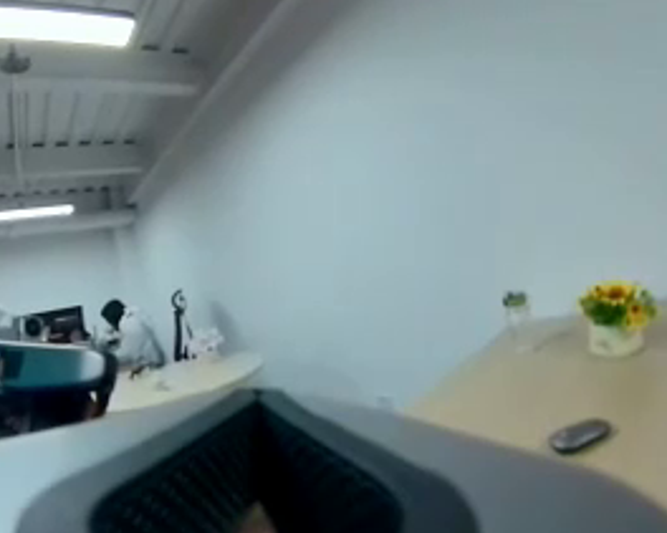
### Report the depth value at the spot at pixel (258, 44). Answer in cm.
212.3

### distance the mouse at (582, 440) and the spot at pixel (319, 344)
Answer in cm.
188.2

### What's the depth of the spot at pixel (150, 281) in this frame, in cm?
452.3

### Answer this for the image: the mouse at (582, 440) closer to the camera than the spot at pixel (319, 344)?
Yes.

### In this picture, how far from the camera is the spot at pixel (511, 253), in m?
1.418

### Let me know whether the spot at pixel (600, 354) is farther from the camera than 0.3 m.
Yes.

